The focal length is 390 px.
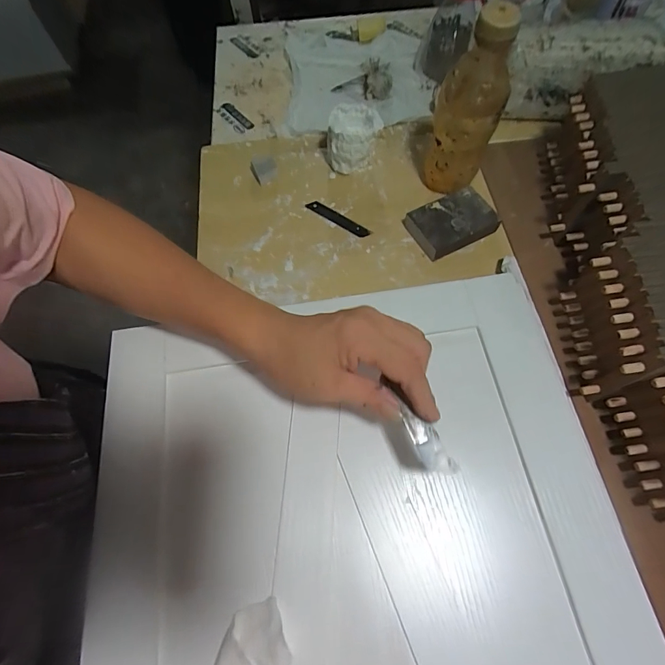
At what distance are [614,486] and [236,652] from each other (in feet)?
1.197

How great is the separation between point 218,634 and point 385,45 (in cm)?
84.6

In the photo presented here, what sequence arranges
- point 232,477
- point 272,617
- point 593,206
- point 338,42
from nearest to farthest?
1. point 272,617
2. point 232,477
3. point 593,206
4. point 338,42

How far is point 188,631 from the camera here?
28.0 cm

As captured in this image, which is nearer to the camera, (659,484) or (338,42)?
(659,484)

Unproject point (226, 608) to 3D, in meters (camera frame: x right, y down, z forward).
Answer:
(-0.078, 0.203, 0.287)

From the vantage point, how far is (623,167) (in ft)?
1.307

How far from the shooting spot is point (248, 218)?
56.3 cm

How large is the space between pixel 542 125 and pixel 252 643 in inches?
28.43

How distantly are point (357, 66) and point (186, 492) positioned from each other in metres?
0.662

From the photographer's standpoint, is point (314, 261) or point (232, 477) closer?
point (232, 477)

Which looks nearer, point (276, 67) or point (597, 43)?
point (597, 43)

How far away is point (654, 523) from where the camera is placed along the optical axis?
366 millimetres

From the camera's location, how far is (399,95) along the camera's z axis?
0.657 metres

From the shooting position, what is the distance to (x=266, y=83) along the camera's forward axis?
27.22 inches

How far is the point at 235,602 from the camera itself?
289 millimetres

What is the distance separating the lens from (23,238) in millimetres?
264

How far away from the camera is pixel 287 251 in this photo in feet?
1.670

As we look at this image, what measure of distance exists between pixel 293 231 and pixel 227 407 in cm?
27.2

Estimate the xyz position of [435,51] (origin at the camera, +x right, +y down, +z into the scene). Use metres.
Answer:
(0.166, -0.452, 0.629)

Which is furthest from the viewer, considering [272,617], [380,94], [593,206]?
[380,94]

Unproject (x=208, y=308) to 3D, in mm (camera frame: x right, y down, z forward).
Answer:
(-93, -18, 293)

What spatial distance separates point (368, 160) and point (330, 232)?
0.129 m
